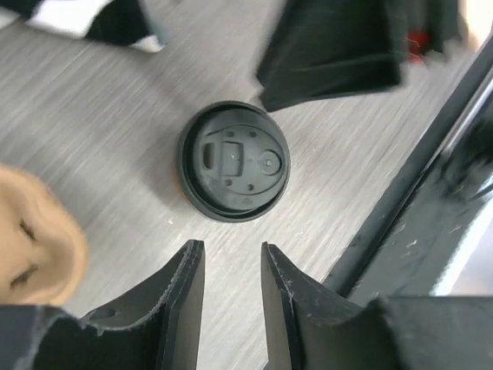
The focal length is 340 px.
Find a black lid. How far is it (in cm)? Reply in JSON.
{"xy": [233, 161], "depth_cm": 23.8}
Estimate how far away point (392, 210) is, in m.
0.438
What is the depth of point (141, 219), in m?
0.313
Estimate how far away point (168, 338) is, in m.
0.071
